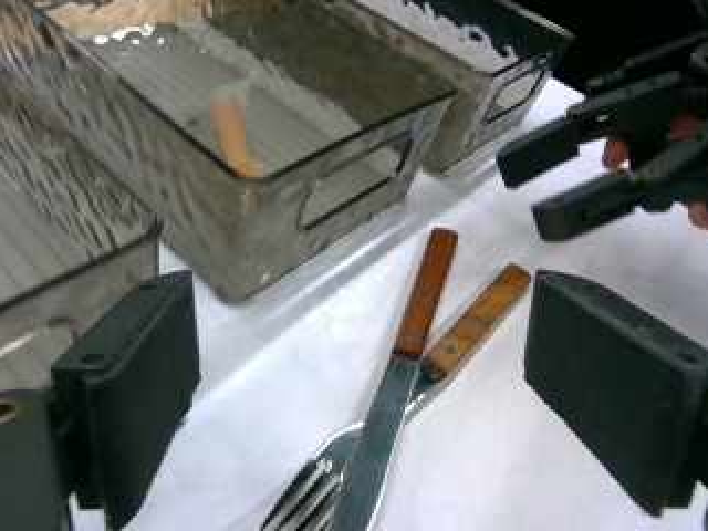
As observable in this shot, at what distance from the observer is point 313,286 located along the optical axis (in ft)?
0.801

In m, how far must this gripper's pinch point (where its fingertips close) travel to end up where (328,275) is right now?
0.140

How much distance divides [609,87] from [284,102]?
20.8 centimetres

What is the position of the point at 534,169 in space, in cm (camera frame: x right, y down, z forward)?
(9.6, -5.2, 26.3)

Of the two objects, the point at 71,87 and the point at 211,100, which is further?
the point at 211,100

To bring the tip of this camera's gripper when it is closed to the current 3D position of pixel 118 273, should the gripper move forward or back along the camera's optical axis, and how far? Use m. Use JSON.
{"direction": "forward", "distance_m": 0.023}

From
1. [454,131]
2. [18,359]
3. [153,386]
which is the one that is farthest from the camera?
[454,131]

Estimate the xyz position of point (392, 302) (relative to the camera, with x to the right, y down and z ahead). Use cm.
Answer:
(2.0, 1.9, 25.2)

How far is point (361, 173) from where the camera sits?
1.038ft

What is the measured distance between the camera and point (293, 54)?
328 millimetres

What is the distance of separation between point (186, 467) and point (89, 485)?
0.116m

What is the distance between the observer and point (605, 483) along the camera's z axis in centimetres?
21.3

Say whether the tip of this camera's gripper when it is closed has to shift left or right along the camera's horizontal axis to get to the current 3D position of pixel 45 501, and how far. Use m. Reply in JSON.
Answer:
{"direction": "left", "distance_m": 0.034}

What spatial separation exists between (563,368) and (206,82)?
0.329m

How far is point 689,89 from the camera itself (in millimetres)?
235

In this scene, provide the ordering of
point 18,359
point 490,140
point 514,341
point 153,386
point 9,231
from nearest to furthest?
1. point 153,386
2. point 18,359
3. point 9,231
4. point 514,341
5. point 490,140

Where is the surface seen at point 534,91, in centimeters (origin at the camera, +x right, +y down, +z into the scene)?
(14.0, -13.6, 38.3)

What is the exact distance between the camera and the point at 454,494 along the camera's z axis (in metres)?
0.192

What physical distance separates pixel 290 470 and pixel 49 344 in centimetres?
9.7

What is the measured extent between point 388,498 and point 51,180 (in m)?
0.188

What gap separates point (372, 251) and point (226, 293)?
9.0 centimetres

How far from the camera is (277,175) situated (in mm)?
175

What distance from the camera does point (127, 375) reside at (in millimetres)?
66

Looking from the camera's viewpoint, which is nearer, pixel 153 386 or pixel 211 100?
pixel 153 386

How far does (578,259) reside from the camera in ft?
1.046

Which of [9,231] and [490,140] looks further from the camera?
[490,140]

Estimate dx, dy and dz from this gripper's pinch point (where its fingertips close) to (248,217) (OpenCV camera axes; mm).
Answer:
(-43, -26, 68)
